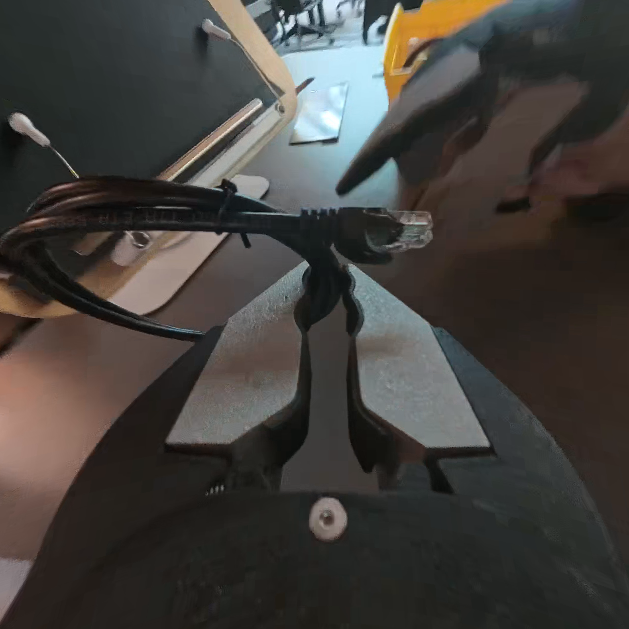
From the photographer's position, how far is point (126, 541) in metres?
0.05

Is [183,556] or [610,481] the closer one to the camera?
[183,556]

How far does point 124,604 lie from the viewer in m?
0.04

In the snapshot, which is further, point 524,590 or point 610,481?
point 610,481

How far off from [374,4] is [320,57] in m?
1.47

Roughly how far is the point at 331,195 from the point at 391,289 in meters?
0.16

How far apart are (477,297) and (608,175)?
11.4 cm

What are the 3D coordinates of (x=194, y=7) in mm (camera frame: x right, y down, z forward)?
(-105, -272, 273)

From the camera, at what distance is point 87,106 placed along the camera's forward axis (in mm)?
216

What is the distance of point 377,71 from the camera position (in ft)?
1.78

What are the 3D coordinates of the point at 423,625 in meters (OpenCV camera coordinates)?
(0.014, 0.039, 0.042)

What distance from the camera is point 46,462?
246 mm

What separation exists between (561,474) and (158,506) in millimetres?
72

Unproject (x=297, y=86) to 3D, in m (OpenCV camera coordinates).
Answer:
(-0.029, -0.433, 0.582)

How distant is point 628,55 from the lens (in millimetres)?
122

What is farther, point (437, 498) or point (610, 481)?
point (610, 481)

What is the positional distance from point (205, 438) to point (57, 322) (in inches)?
13.94

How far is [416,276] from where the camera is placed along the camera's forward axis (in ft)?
0.85

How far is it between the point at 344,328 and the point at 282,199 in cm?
20.1

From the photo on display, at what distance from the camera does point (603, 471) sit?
6.28 inches

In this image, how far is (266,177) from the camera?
0.41m
